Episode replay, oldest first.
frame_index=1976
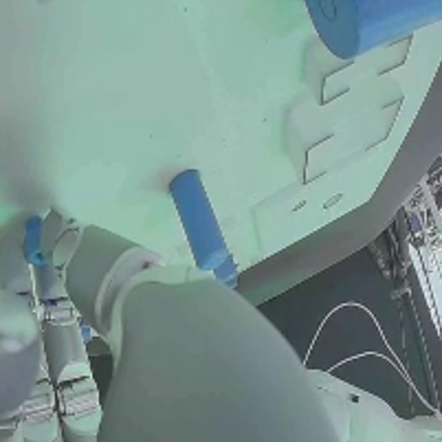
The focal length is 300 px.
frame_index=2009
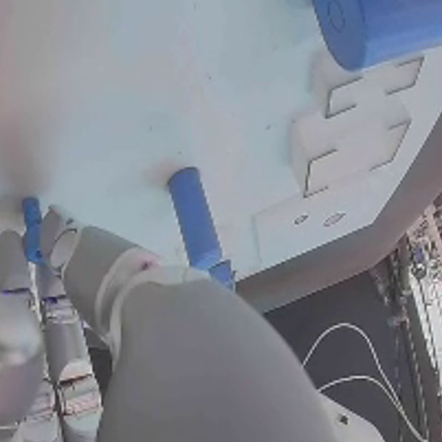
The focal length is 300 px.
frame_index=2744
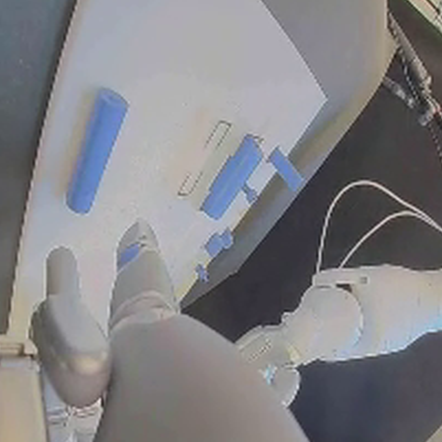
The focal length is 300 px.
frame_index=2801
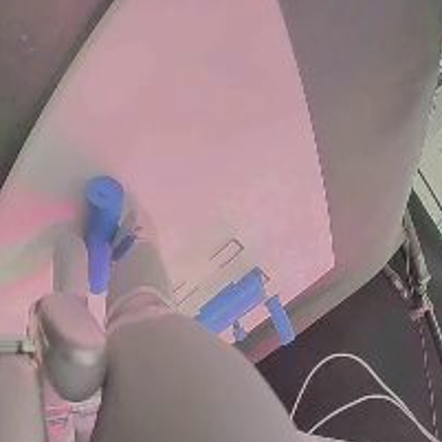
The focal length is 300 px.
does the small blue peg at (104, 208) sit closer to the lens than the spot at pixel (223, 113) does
Yes
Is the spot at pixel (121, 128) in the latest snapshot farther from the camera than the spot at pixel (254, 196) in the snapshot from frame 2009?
No
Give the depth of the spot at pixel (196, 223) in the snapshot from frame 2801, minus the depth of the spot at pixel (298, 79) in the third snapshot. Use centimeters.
-13.1 cm
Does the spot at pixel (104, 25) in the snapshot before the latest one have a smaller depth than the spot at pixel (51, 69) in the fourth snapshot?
No
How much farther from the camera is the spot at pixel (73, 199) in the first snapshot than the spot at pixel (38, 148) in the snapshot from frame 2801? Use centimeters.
5.0 cm
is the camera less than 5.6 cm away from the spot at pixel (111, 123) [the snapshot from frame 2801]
No
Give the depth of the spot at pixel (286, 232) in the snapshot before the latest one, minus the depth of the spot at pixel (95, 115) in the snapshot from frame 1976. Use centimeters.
74.4 cm
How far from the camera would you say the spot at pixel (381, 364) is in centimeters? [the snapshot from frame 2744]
100.2 cm
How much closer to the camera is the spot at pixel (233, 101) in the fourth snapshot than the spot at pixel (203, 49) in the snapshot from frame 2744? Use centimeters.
3.8 cm
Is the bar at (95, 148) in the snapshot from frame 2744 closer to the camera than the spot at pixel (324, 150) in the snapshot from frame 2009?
Yes
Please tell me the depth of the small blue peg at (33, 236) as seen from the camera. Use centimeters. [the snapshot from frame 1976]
11.0 cm
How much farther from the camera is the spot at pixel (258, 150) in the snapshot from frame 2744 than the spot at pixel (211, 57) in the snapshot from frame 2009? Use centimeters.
13.0 cm
